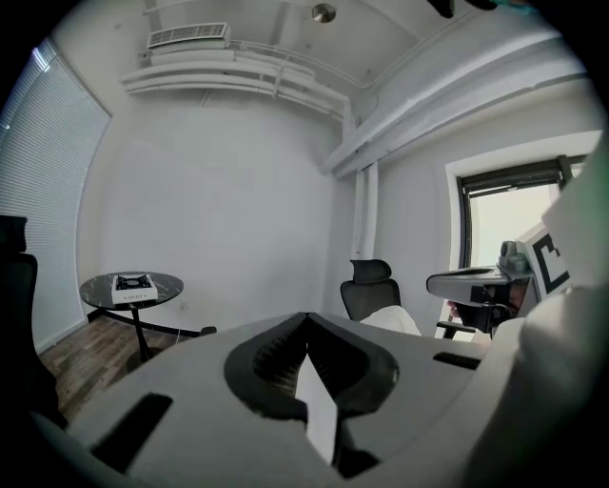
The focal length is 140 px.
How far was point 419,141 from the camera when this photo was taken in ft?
3.08

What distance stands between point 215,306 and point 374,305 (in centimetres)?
145.5

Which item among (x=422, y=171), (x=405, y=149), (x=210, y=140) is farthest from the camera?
(x=210, y=140)

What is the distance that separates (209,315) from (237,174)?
1.50 m

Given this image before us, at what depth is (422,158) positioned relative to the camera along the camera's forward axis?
0.94 metres

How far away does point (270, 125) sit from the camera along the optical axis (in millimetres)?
1429

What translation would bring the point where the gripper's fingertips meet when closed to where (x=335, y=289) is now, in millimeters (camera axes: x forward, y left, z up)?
(1615, -379, -524)

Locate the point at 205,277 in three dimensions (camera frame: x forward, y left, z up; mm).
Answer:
(1241, 986, -345)

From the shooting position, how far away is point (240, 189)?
53.01 inches

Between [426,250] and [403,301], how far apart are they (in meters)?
0.47

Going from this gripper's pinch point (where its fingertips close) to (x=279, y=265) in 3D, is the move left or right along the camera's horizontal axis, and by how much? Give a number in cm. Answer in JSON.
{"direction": "left", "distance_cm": 27.5}

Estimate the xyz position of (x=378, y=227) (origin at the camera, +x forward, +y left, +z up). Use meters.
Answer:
(1.420, -0.782, 0.167)

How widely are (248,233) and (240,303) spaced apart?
730 millimetres

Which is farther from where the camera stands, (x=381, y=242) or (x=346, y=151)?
(x=381, y=242)

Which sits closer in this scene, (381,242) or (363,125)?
(363,125)

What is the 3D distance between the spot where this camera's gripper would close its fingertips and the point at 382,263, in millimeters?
1034

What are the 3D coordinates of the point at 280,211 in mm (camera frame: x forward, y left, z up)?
(1493, 258, 340)

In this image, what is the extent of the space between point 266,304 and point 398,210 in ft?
5.37

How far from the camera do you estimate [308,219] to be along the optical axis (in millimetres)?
1605

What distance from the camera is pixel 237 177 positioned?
52.41 inches

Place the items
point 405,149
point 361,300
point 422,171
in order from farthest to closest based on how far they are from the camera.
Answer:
point 405,149 > point 422,171 > point 361,300

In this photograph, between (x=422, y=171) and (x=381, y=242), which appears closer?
(x=422, y=171)

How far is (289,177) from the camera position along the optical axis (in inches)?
59.97

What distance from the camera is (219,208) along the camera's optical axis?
128.1 centimetres

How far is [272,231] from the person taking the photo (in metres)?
1.47

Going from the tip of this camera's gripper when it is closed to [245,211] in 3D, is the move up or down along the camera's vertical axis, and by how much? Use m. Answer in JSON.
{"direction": "up", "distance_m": 0.376}

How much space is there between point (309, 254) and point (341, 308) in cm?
85.9
